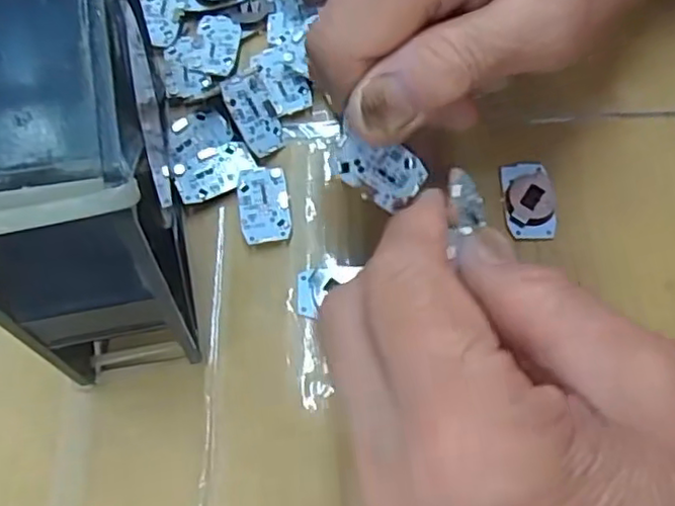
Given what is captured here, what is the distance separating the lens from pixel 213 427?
211 millimetres

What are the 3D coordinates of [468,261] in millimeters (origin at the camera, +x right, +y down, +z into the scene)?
(35, 2, 177)

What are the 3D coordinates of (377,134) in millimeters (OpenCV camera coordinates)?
(11, -32, 178)

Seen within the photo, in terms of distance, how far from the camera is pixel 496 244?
18.2 cm

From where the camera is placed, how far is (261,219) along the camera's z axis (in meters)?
0.234

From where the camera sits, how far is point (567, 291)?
15.7cm

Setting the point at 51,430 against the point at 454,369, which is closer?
the point at 454,369

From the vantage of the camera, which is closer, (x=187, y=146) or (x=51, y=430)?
(x=51, y=430)

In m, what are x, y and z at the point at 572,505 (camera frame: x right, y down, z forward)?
(0.042, 0.045, 0.116)

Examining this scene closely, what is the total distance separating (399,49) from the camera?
0.177 m

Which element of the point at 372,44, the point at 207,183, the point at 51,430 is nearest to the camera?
the point at 372,44

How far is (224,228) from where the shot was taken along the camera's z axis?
9.44 inches

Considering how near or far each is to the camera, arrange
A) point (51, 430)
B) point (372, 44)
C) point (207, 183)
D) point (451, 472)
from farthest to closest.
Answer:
1. point (207, 183)
2. point (51, 430)
3. point (372, 44)
4. point (451, 472)

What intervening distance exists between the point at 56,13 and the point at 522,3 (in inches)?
4.59

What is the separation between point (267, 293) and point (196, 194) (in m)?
0.045

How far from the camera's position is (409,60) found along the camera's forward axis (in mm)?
176

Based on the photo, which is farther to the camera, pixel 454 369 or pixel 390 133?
pixel 390 133

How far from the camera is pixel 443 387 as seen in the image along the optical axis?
12.5 centimetres

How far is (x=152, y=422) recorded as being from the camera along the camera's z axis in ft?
0.704

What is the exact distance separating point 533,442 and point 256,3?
219mm

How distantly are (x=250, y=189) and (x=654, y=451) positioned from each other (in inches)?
6.25

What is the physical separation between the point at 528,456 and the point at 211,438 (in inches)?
4.85
